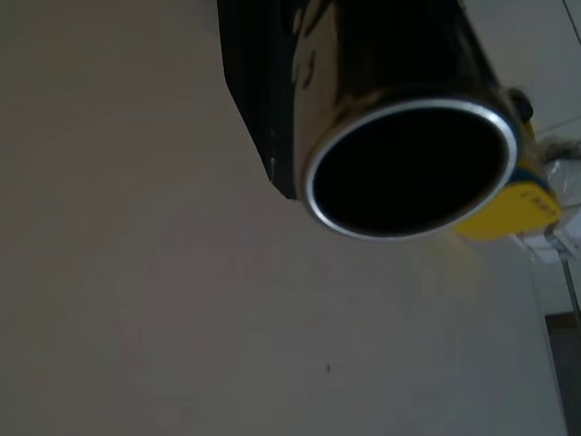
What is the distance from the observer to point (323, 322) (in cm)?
60.4

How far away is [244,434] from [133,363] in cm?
14.2

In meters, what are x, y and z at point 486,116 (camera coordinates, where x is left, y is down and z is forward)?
(-0.035, -0.018, 0.085)

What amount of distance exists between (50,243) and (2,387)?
0.12 meters

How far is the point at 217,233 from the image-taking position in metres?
0.51

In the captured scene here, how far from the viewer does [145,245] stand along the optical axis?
44.2 cm

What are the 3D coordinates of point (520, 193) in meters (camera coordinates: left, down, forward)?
(-0.431, -0.044, 0.898)

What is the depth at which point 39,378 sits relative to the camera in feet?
1.10

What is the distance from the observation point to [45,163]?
1.294 ft

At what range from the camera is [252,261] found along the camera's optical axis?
54.2 centimetres

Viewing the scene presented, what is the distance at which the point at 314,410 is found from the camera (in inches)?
21.28

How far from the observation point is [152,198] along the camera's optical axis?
0.47 meters

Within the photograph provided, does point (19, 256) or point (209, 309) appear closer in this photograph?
point (19, 256)

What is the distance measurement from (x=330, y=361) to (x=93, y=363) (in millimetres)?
313

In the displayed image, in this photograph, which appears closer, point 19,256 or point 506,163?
point 506,163

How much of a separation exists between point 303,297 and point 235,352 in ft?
0.45

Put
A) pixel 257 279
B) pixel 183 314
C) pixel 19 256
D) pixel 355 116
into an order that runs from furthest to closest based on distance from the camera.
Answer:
pixel 257 279 → pixel 183 314 → pixel 19 256 → pixel 355 116

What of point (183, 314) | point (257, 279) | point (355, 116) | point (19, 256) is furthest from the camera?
point (257, 279)

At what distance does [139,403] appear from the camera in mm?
386

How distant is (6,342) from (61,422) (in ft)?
0.24

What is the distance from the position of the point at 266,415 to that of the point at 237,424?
0.138 ft

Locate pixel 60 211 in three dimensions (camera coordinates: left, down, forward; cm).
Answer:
(19.6, -0.5, 39.1)

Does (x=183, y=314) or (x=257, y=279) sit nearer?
(x=183, y=314)
